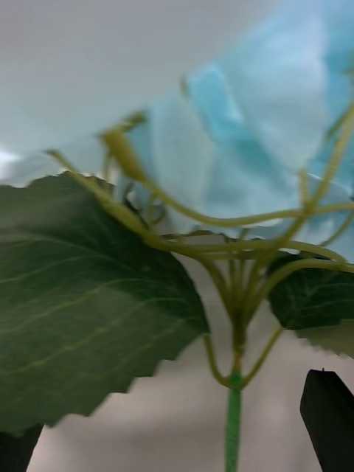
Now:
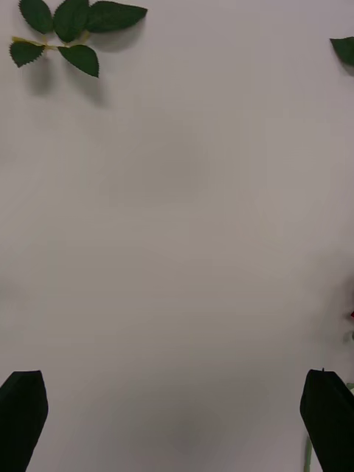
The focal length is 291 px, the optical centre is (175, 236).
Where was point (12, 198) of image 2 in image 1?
out of view
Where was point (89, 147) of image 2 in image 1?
out of view
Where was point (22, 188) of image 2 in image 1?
out of view
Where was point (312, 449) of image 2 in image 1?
out of view
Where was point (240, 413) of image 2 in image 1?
out of view
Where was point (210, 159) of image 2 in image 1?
out of view
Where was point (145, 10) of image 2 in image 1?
out of view
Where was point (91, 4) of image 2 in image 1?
out of view
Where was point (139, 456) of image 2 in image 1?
out of view
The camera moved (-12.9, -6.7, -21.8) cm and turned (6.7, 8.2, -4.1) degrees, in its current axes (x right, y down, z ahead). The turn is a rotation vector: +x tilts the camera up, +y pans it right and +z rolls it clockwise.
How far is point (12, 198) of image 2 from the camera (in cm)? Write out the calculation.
Same point in image 1: out of view, so can't triangulate
Estimated depth ≈ 27.2 cm
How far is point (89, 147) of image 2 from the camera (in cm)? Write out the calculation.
Same point in image 1: out of view, so can't triangulate
Estimated depth ≈ 29.4 cm
